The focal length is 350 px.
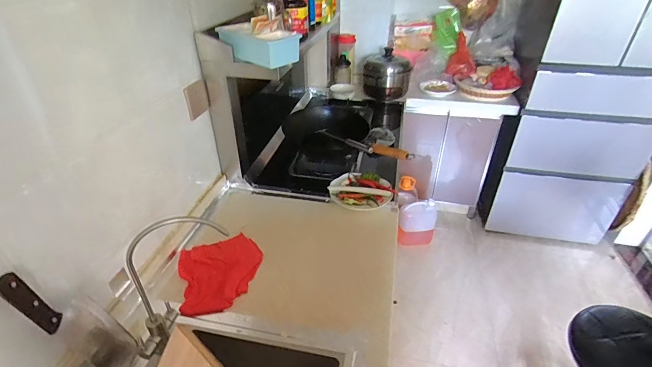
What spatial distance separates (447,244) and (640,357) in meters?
0.990

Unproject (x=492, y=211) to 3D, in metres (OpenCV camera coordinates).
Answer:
(1.010, 0.173, 2.109)

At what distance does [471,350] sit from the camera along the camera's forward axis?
1495mm

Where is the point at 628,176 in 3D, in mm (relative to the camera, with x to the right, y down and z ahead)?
(1404, -34, 1612)

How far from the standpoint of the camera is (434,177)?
7.388ft

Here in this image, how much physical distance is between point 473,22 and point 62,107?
1.984m

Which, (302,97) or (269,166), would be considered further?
(302,97)

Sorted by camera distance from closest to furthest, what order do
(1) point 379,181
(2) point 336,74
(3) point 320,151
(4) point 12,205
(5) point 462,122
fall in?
(4) point 12,205
(1) point 379,181
(3) point 320,151
(2) point 336,74
(5) point 462,122

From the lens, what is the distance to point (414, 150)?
82.78 inches

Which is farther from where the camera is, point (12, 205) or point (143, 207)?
point (143, 207)

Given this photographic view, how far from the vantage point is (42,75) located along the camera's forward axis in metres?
0.567

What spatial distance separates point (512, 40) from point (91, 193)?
1.940 meters

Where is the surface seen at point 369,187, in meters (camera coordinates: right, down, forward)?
(0.136, 0.013, 1.103)

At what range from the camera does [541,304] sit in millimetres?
1481

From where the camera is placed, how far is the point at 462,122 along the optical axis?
2614 millimetres

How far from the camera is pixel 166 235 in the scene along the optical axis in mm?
875

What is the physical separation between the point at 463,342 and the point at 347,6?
1.707 m

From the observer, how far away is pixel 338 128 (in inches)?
50.68

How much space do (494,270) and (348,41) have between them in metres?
1.416

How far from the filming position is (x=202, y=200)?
3.398 ft

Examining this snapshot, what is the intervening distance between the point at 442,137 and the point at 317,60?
0.827m

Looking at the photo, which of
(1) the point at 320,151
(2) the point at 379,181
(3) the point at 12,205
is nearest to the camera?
(3) the point at 12,205

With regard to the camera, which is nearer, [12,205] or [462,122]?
[12,205]
